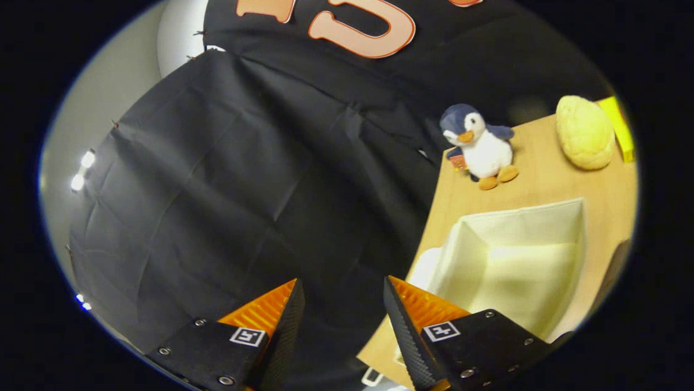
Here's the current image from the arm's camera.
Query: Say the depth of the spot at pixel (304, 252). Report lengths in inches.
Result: 28.8
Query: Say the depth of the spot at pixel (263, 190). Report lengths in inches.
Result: 28.5
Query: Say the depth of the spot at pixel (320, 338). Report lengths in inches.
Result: 25.4
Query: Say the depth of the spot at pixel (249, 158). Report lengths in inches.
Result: 28.3
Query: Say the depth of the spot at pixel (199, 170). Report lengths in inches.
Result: 24.9
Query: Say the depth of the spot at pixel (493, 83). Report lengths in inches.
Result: 15.5
